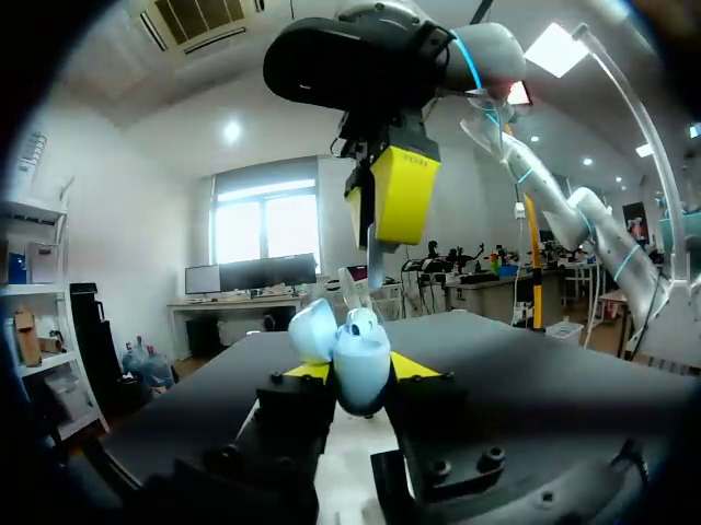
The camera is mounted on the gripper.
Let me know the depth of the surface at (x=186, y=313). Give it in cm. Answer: around 226.4 centimetres
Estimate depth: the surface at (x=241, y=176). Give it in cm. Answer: around 275.2 centimetres
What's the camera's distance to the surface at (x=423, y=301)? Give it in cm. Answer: around 226.1 centimetres
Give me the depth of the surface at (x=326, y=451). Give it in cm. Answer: around 15.2 centimetres
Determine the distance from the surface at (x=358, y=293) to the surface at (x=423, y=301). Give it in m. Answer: around 1.064 metres
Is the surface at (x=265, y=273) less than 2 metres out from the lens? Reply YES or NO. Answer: NO
